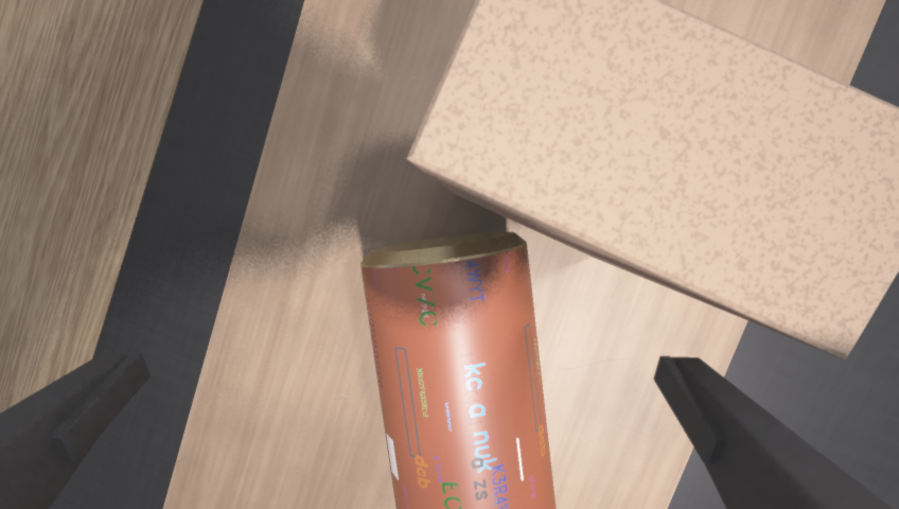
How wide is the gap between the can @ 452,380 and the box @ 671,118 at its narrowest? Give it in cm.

0.4

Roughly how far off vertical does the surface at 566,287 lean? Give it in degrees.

90

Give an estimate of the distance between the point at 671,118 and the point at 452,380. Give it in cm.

10.9

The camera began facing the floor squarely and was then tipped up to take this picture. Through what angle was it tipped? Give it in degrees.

7

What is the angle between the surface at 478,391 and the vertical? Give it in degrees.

76

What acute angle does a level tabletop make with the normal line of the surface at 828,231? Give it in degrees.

90

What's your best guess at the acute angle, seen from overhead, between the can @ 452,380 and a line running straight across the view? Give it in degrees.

83

